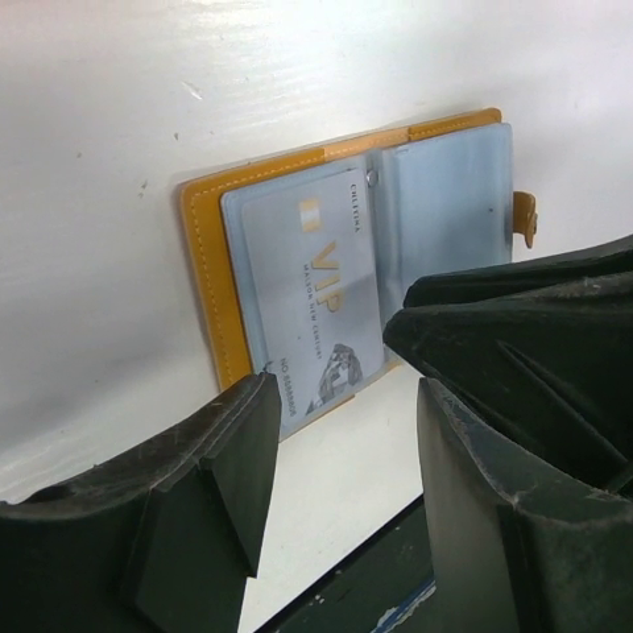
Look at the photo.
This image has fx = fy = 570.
The longest side of the pale credit card is approximately nine centimetres.
Along the camera's viewing axis, the pale credit card is twenty centimetres out.
